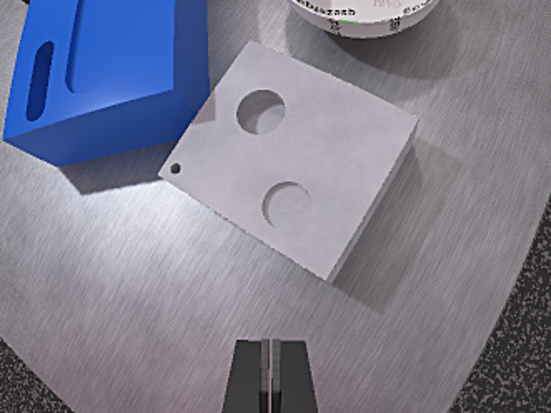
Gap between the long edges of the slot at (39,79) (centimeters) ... 1.9
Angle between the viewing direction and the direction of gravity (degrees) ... 17
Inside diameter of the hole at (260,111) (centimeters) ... 3.0
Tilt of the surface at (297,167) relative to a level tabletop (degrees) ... 0
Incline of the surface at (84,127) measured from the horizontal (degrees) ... 90
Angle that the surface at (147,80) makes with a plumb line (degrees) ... 90
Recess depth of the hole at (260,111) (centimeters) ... 1.3
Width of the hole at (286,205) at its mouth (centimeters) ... 2.7
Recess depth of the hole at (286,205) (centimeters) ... 0.4
